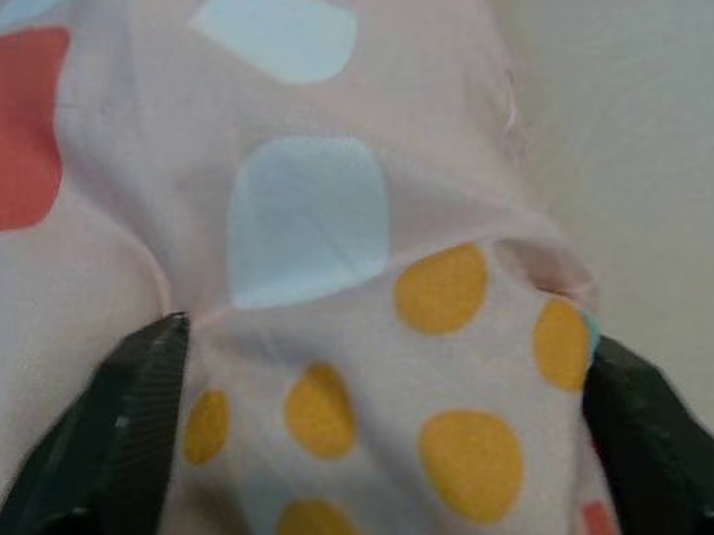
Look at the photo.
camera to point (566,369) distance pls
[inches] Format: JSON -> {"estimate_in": 3.6}
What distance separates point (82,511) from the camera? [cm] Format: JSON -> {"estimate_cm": 6.5}
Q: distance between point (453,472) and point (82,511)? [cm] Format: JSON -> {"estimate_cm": 4.8}
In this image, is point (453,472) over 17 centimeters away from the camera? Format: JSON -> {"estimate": false}
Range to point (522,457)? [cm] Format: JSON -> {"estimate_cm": 8.3}
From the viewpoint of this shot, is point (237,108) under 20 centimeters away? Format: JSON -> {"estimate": true}
